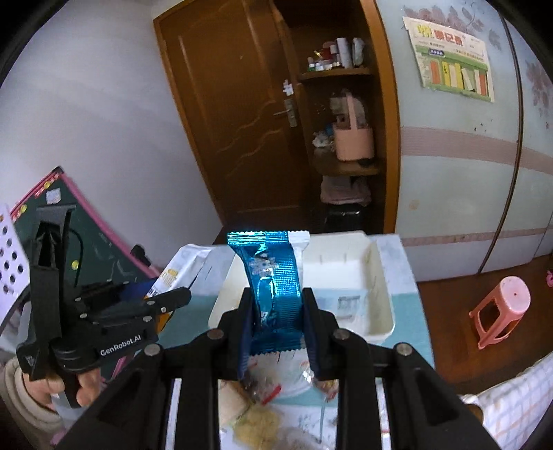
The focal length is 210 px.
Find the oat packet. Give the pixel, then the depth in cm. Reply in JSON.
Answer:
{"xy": [179, 273], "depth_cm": 18.4}

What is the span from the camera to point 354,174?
810mm

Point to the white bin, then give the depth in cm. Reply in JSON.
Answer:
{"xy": [380, 277], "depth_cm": 36.1}

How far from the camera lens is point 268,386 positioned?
12.00 inches

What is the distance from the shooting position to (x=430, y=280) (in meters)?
1.04

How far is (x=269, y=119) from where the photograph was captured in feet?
4.04

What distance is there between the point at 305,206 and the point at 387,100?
112.3 centimetres

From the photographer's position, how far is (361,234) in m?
0.44

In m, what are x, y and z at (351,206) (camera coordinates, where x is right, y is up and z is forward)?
(0.412, 0.177, 1.115)

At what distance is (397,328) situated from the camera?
1.082 ft

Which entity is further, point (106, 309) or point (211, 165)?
point (211, 165)

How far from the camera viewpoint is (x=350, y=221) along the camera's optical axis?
1138mm

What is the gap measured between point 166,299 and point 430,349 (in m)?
0.42

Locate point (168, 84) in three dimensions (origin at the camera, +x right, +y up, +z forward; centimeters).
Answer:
(-78.6, 111.3, 107.4)

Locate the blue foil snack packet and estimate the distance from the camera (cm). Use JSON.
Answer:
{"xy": [273, 284], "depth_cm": 11.4}

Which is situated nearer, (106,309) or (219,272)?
(106,309)

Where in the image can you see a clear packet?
(345,304)

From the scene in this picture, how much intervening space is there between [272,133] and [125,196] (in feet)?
3.26

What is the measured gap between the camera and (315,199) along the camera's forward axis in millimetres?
1561

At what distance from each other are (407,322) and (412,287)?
0.09 metres

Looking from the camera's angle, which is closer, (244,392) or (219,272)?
(244,392)

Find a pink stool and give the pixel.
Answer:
(502, 308)
